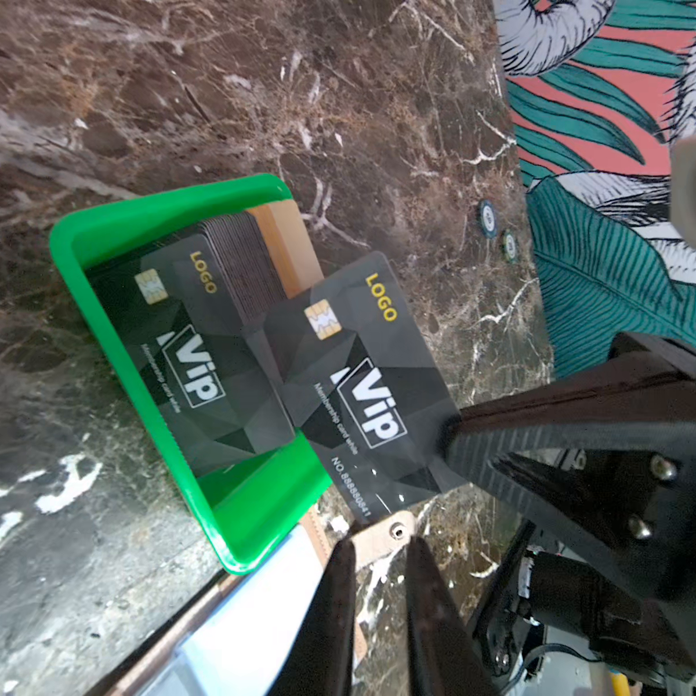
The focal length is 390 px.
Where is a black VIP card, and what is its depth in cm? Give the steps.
Position in the image: (340, 349)
Endpoints: (311, 288), (424, 499)
Size in the image = sqrt((424 - 311)^2 + (499 - 288)^2) = 239 px
True size: about 8.2 cm
Distance = focal length * true size / size in the image = 390 * 8.2 / 239 = 13.4 cm
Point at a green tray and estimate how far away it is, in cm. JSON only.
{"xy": [247, 503], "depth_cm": 17.7}
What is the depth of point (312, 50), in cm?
25.4
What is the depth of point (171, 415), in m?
0.157
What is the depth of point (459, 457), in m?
0.131
